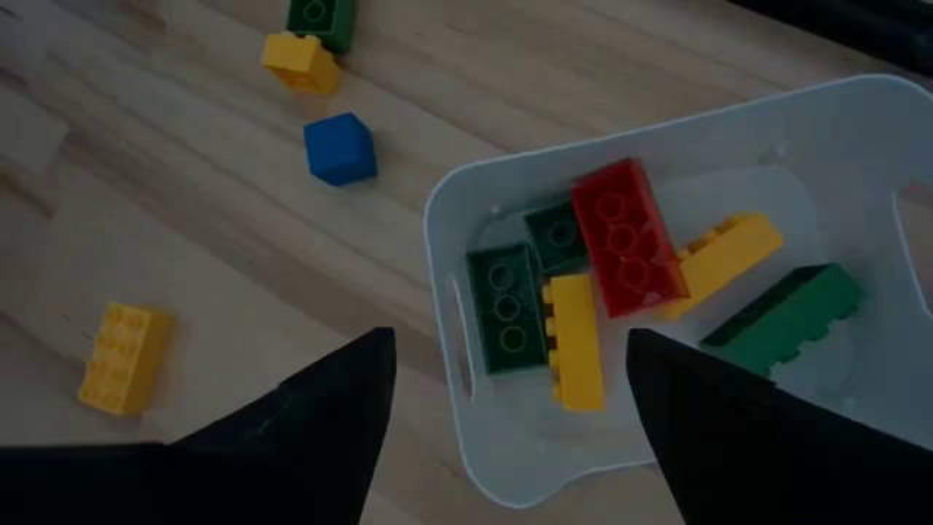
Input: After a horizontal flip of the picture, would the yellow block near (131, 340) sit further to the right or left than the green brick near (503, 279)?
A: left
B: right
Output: B
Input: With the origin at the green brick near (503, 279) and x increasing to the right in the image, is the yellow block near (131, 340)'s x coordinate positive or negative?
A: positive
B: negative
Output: B
